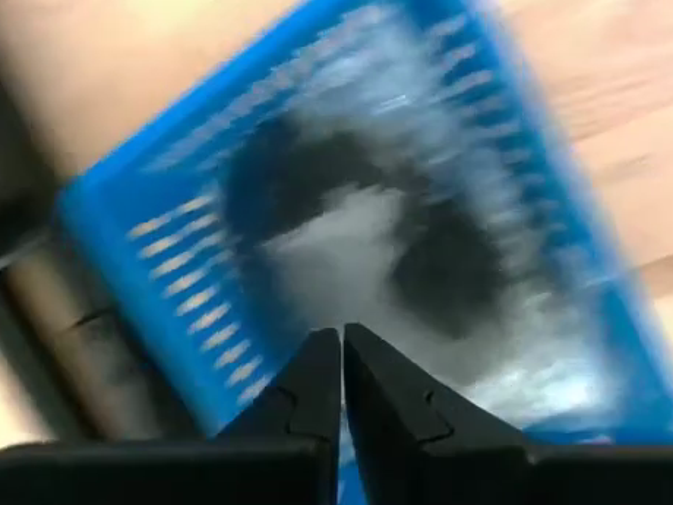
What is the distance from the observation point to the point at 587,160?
0.147 metres

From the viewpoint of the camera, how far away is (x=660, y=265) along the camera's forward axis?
152 mm

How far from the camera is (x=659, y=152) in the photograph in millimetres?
143

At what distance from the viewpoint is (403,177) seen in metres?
0.154

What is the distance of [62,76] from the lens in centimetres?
17.0

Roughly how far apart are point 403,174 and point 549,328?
7.0 centimetres

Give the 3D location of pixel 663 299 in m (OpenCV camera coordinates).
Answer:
(0.100, 0.014, 0.155)

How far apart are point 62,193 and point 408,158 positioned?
12.9 centimetres

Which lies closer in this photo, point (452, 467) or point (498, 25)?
point (452, 467)

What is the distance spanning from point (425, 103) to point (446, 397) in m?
0.101

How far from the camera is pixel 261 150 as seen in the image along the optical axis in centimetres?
15.8

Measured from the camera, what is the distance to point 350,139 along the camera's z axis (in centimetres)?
15.4

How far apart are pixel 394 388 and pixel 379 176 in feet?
0.304

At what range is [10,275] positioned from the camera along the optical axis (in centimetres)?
19.2

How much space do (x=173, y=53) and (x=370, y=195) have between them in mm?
84

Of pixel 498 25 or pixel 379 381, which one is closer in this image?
pixel 379 381

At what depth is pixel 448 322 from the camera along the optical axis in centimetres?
16.5

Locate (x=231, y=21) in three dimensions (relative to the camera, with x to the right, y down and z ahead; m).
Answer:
(-0.034, -0.075, 0.152)

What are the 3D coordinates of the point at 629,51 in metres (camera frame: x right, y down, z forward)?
(0.079, -0.054, 0.136)

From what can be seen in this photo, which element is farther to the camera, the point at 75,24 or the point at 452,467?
the point at 75,24

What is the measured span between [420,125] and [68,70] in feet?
0.430

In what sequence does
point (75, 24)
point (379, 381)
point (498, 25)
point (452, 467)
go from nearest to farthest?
point (452, 467) → point (379, 381) → point (498, 25) → point (75, 24)

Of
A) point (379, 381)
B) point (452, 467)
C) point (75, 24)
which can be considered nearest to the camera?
point (452, 467)
